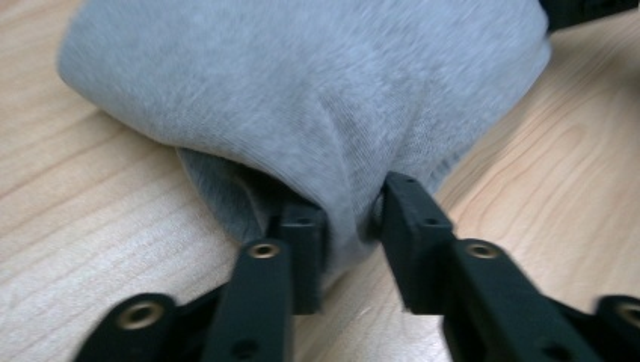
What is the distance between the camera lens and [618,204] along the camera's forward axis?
6.11 inches

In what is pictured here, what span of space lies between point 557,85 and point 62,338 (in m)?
0.257

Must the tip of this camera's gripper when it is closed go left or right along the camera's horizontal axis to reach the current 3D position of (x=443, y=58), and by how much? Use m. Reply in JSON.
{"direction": "right", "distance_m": 0.030}

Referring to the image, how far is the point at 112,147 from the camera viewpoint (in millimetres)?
126

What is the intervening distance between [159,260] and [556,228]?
0.161 metres

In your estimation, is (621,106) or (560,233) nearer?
(560,233)

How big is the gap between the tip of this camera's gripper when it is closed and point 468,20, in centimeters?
7.8

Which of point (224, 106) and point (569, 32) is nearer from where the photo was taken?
point (224, 106)

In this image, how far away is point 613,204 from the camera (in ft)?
0.508

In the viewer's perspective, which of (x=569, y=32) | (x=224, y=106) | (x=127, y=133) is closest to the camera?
(x=224, y=106)

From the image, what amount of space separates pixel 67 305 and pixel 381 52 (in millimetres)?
122

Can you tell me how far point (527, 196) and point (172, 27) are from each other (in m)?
0.155

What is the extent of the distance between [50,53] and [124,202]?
0.273ft

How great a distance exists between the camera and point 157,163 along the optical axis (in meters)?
0.126

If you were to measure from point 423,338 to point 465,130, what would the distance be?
74 mm

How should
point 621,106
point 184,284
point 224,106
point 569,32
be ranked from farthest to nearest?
point 569,32, point 621,106, point 184,284, point 224,106

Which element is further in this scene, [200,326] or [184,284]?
[184,284]

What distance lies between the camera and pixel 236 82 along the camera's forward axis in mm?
85

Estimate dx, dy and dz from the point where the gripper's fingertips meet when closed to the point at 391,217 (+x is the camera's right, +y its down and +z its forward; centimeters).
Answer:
(0.9, 0.2, -2.6)

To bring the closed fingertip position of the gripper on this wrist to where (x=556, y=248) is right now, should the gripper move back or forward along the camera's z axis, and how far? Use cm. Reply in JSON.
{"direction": "forward", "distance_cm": 2.5}

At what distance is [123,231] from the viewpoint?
0.112 metres

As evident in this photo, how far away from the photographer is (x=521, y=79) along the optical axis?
0.452 ft

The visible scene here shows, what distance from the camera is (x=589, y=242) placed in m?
0.142

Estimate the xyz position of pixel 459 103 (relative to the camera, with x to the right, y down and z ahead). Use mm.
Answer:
(47, -26, 110)

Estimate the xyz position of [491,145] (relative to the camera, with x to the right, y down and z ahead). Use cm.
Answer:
(8.3, -1.8, 15.9)

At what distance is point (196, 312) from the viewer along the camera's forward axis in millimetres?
62

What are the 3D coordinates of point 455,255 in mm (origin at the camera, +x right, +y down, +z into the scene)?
(28, 15, 68)
